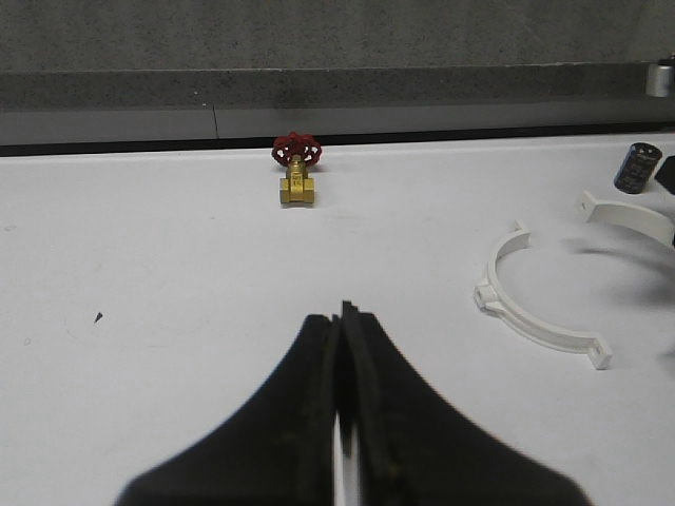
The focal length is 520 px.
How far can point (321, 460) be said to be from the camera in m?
0.07

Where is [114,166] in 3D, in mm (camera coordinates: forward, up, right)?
(560, 69, -241)

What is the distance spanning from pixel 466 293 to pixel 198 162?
0.32 m

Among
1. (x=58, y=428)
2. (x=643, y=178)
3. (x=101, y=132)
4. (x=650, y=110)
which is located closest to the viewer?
(x=58, y=428)

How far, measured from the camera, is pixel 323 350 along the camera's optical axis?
0.10 meters

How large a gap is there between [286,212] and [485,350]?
22.9 cm

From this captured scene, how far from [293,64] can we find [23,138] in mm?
302

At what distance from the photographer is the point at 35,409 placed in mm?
356

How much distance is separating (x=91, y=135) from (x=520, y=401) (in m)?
0.50

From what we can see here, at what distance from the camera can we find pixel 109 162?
22.24 inches

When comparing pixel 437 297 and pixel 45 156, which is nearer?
pixel 437 297

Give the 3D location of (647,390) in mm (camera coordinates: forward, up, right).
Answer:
(378, -117, 224)

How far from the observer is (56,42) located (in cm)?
55.3

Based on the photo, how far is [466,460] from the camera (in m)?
0.06

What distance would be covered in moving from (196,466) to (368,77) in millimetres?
522

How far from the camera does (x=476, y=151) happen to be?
1.967ft

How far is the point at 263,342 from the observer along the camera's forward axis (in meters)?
0.40

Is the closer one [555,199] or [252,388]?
[252,388]

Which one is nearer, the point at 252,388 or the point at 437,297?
the point at 252,388

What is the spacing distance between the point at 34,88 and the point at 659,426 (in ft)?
2.00

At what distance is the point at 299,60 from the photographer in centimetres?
54.3

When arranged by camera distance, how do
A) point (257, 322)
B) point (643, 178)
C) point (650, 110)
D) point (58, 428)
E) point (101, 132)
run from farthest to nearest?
point (650, 110), point (101, 132), point (643, 178), point (257, 322), point (58, 428)

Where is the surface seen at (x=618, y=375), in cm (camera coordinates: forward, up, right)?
(38.7, -10.8, 20.8)
